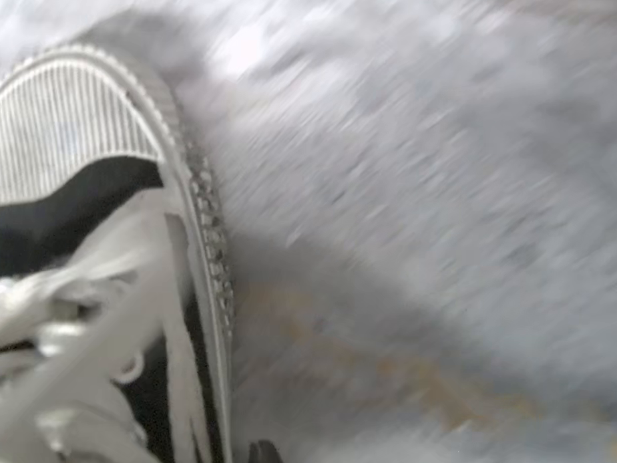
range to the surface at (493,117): 6.0 in
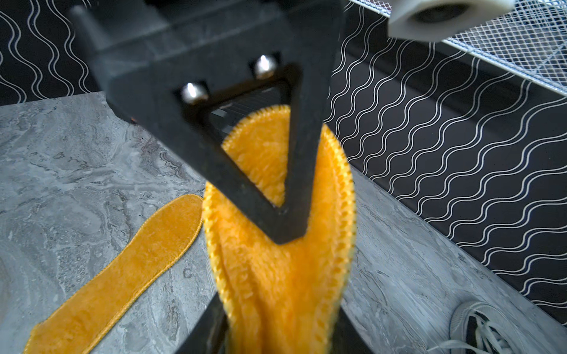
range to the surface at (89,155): 14.0 in
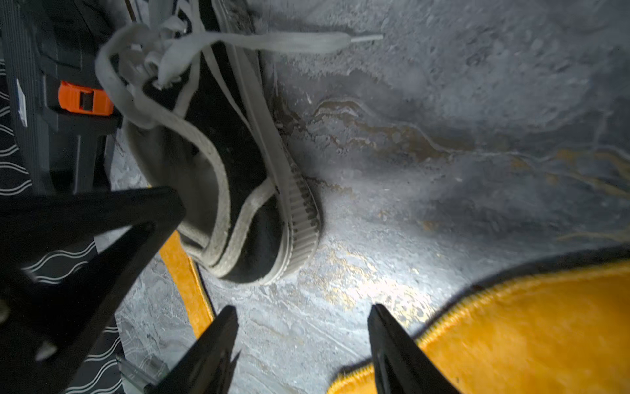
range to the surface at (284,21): 6.3 in
